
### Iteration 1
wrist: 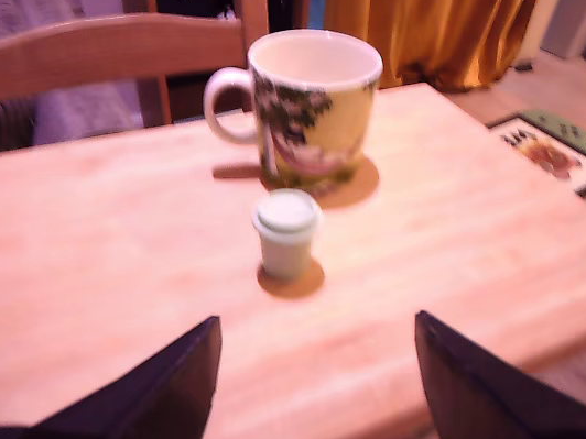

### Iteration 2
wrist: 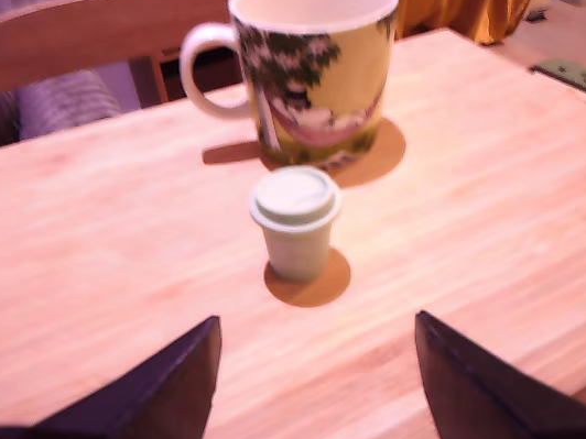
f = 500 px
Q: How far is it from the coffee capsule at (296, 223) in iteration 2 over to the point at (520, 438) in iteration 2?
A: Looks like 11.8 cm.
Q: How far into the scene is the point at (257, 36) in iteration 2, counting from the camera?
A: 22.4 cm.
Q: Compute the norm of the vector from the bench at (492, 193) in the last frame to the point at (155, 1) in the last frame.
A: 35.3 cm
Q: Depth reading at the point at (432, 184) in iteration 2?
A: Around 25.7 cm.
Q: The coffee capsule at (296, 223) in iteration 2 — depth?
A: Roughly 18.4 cm from the viewpoint.
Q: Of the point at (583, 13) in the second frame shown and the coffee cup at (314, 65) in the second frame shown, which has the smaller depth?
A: Looks like the coffee cup at (314, 65) in the second frame shown.
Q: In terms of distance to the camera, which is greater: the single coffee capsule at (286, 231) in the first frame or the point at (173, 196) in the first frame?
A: the point at (173, 196) in the first frame
